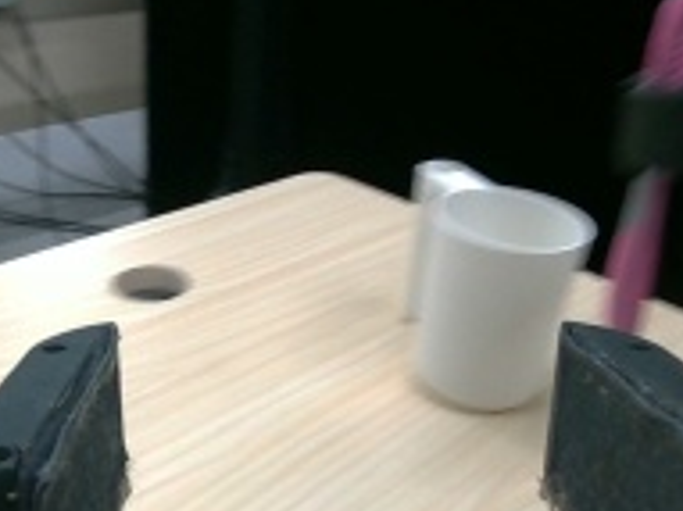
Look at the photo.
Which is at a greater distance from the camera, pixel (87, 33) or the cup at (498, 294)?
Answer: That's pixel (87, 33).
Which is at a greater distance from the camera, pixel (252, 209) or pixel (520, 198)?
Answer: That's pixel (252, 209).
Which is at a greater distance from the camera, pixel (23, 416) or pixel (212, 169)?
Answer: That's pixel (212, 169).
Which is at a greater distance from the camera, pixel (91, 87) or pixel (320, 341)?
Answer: That's pixel (91, 87).
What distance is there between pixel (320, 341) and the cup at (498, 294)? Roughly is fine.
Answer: Close to 122 mm.
